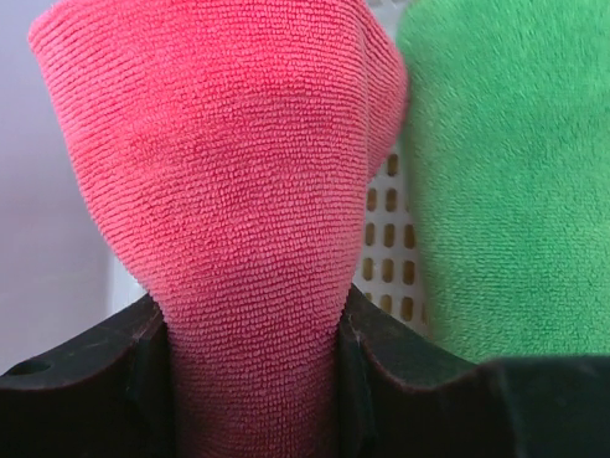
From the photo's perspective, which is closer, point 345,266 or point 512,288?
point 345,266

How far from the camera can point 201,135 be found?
0.275 ft

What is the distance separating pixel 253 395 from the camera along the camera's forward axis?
0.299 ft

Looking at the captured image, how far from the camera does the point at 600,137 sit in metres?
0.13

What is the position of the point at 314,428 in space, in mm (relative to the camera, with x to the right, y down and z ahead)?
(2, 40, 97)

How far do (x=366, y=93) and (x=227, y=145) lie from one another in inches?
1.30

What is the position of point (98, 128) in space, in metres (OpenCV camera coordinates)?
(-0.037, -0.018, 0.084)

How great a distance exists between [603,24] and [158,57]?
11.8cm

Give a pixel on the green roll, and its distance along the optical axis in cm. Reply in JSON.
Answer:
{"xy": [525, 164], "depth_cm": 13.5}

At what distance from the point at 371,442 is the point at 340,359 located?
0.03 meters

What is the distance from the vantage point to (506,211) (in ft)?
0.45

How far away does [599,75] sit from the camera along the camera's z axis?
12.9 cm

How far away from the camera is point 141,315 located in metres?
0.10

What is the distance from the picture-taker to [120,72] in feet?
0.27

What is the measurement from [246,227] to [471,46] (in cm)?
10.0

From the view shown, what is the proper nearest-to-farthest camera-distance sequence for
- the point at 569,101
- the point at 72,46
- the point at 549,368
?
the point at 549,368
the point at 72,46
the point at 569,101

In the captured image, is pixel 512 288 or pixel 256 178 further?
pixel 512 288

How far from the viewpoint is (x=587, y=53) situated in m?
0.13

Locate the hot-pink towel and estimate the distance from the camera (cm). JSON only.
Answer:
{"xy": [239, 202], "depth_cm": 8.6}
